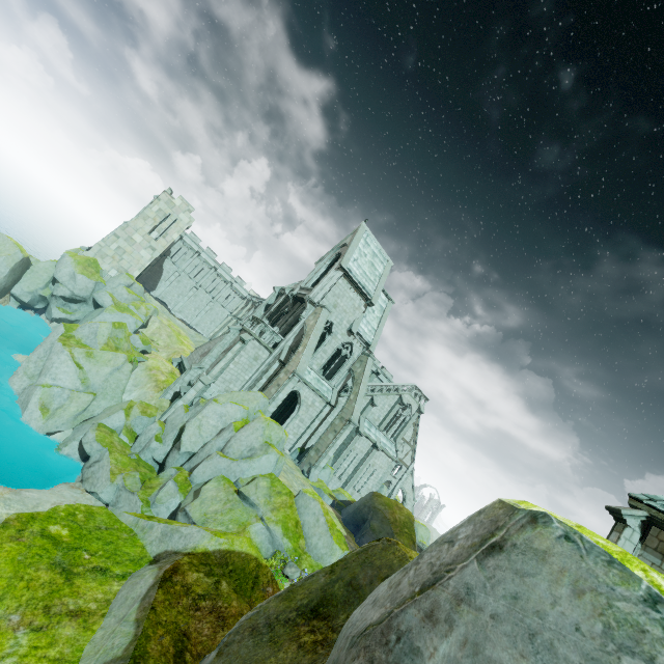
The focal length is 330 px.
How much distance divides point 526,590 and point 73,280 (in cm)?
4605

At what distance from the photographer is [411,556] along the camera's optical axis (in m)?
3.05

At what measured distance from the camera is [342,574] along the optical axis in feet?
9.71

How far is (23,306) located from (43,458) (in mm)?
24425

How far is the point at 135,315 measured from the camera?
3866cm

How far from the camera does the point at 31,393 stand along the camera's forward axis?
71.1ft

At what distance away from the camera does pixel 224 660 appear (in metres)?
2.42

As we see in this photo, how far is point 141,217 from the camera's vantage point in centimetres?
4162

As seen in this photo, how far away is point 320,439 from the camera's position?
28.4m

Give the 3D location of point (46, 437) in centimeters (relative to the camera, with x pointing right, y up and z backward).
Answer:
(-1834, -676, -2130)

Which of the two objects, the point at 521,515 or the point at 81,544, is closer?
the point at 521,515

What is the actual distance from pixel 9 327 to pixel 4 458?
1952 cm

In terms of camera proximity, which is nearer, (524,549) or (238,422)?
(524,549)

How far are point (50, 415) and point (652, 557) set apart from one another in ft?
98.7

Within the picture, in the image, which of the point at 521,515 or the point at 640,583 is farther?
the point at 521,515

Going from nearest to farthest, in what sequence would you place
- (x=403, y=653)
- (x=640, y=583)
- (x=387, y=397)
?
(x=640, y=583) → (x=403, y=653) → (x=387, y=397)

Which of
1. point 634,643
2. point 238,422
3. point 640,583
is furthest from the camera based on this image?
point 238,422

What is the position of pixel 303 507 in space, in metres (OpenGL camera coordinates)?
(-1.33, -8.21, -15.51)

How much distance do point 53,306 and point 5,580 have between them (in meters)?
42.9

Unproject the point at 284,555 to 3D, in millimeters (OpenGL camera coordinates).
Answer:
(-1921, -9097, -13508)

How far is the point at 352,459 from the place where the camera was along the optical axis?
34281 millimetres

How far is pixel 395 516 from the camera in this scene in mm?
22297

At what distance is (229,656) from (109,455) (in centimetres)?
2154
